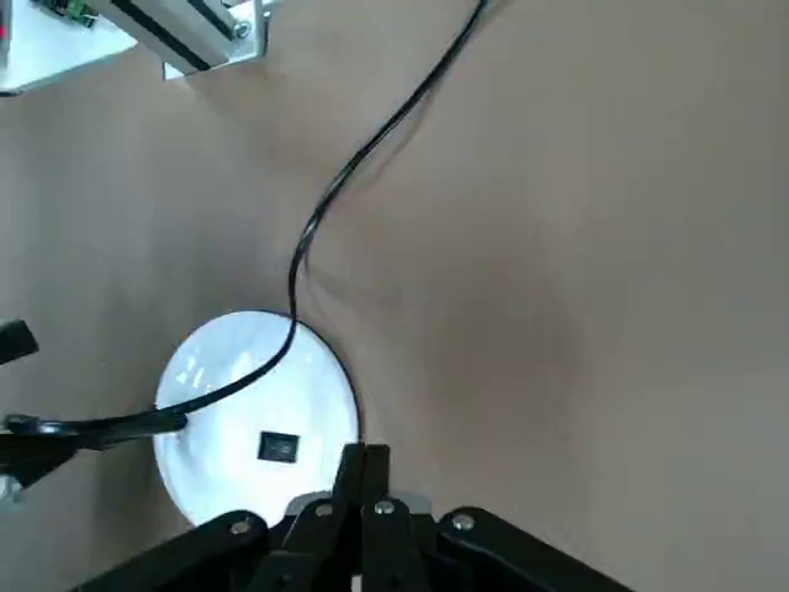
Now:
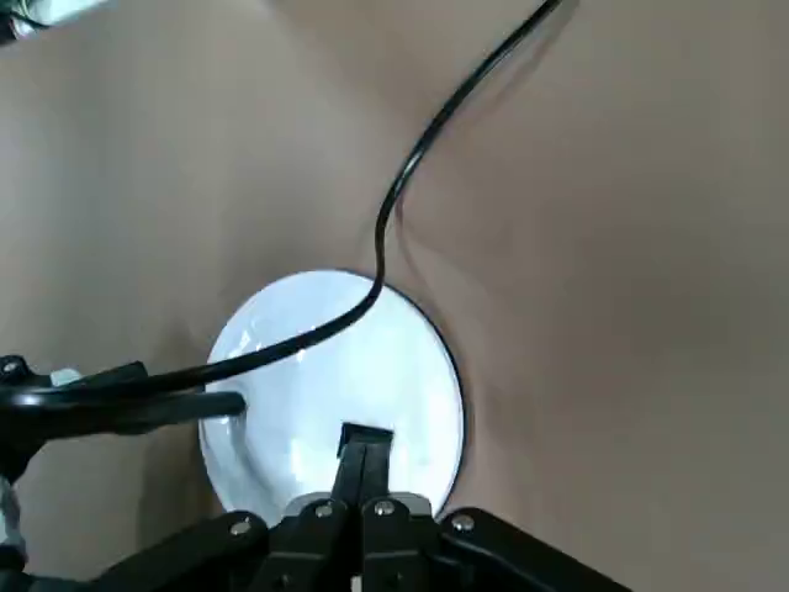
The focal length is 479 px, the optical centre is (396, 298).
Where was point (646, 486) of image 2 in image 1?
[487, 469]
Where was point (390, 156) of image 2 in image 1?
[299, 216]
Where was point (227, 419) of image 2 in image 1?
[174, 433]
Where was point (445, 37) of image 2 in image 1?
[339, 121]
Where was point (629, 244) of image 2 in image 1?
[474, 288]
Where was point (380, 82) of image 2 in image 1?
[290, 155]
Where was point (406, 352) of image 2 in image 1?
[312, 375]
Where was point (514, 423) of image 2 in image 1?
[395, 427]
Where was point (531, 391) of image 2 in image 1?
[407, 402]
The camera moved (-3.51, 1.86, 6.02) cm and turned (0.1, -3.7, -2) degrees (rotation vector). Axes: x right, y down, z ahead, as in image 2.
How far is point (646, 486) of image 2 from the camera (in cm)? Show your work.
Same point in image 1: (487, 469)
Lens distortion: small
With the camera's turn undone = (487, 469) rotated by (-0.1, 3.7, 2) degrees = (513, 476)
Shift in x = 513 − 646 = -133 px
Pixels from centre = 513 − 396 = 117 px
Depth = (focal length × move right − pixels from centre × move ahead) ÷ shift = (479 × (-3.51) − 117 × 6.02) ÷ (-133) = (-1681.29 − 704.34) ÷ (-133) = -2385.63 ÷ (-133) = 17.9 cm
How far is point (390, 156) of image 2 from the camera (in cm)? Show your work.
Same point in image 1: (299, 216)
Lens distortion: small
With the camera's turn undone = (299, 216) rotated by (-0.1, 3.7, 2) degrees = (334, 215)
Shift in y = 215 − 156 = 59 px
Pixels from centre = 215 − 298 = -83 px
Depth = (focal length × move down − pixels from centre × move ahead) ÷ shift = (479 × 1.86 − (-83) × 6.02) ÷ 59 = (890.94 − (-499.66)) ÷ 59 = 1390.6 ÷ 59 = 23.6 cm
